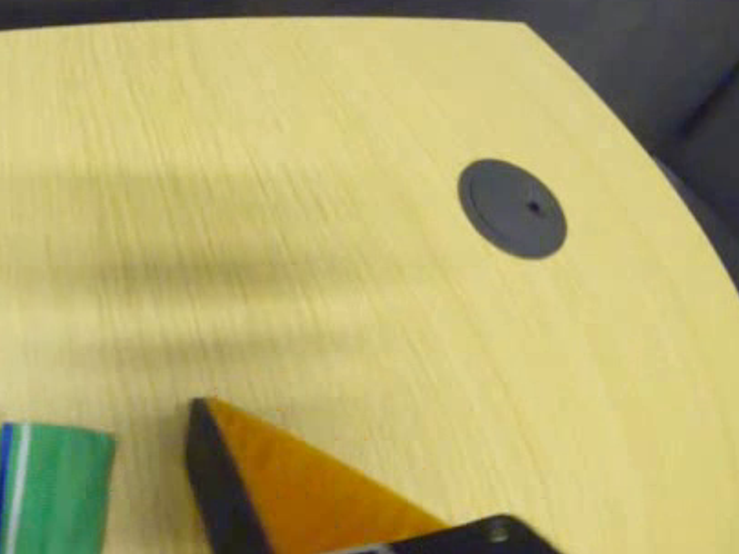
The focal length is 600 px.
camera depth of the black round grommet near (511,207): 9.7 in
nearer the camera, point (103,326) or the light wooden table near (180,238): Point (103,326)
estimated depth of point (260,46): 9.9 in
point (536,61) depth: 13.1 in
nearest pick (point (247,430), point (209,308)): Point (247,430)
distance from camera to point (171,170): 7.7 in
